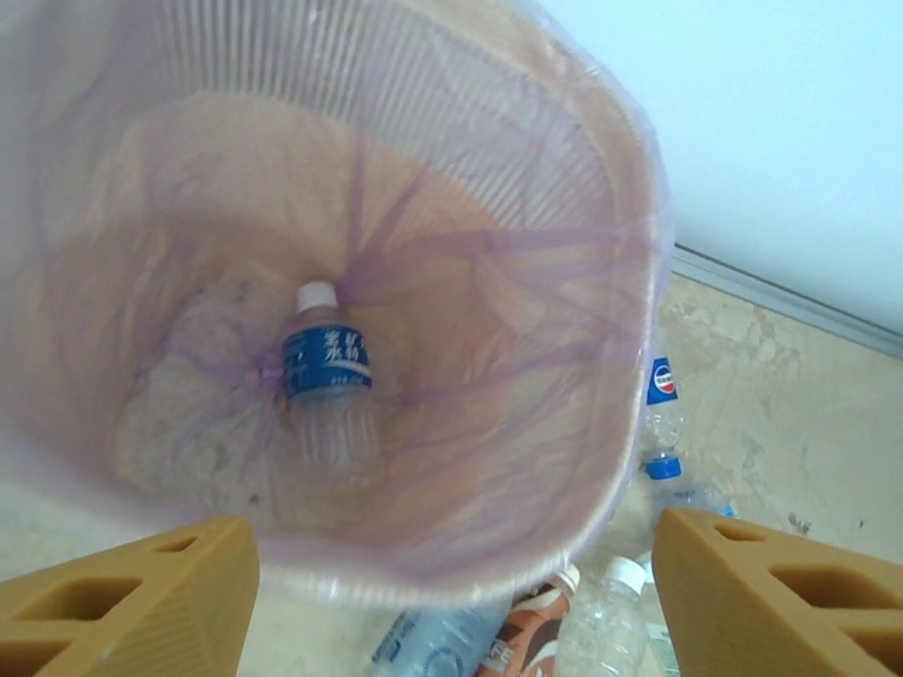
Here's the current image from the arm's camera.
teleop here, will the blue label at (325, 356) fit between the pads at 10 cm open? True or false?
True.
Depth of the blue cap at (663, 468) from the viewer? Round it.
~52 cm.
I want to know how far the blue label at (325, 356) is from the camera. Round it.
~40 cm.
